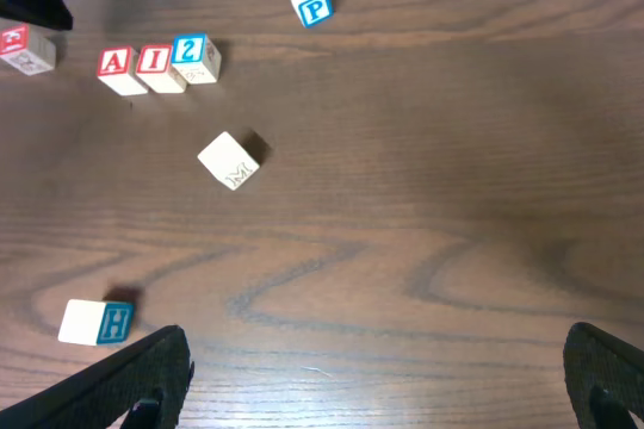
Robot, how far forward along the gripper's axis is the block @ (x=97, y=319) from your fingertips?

Around 150 mm

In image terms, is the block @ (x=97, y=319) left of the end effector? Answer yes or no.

Yes

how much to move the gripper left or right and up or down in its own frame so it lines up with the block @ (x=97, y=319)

202 mm left, 117 mm down

